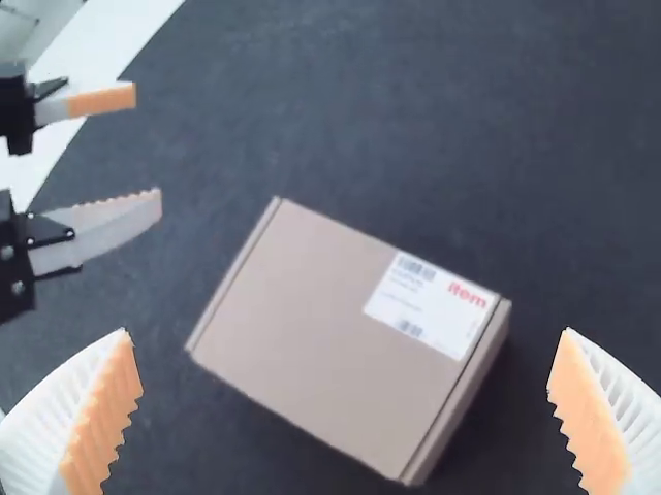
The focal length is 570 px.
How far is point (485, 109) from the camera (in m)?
0.48
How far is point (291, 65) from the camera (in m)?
0.56
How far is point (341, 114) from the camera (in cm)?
51.6
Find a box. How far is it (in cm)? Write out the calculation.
Location: (346, 340)
Edges: (298, 426), (397, 250)
Apparent size = √((397 − 298)² + (426 − 250)²) = 202 px
True size ≈ 12.3 cm
Distance from the camera = focal length × true size / apparent size = 570 × 12.3 / 202 = 34.7 cm
